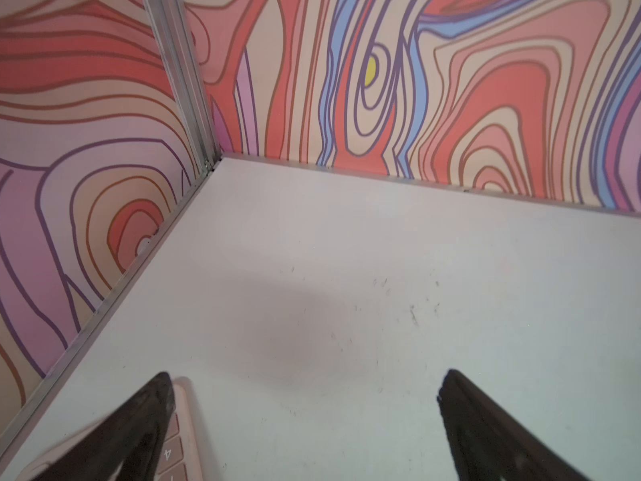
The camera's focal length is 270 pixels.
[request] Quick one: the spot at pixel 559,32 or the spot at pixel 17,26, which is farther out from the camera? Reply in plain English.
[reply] The more distant is the spot at pixel 559,32.
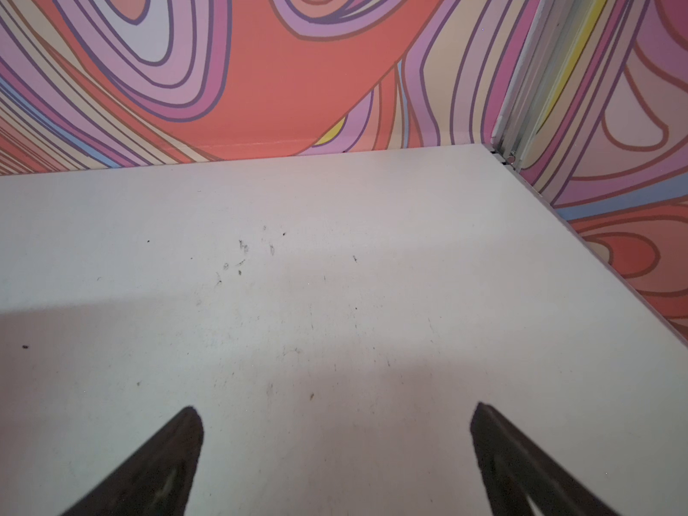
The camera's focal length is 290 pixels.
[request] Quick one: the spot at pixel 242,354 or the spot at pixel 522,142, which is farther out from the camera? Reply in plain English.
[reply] The more distant is the spot at pixel 522,142.
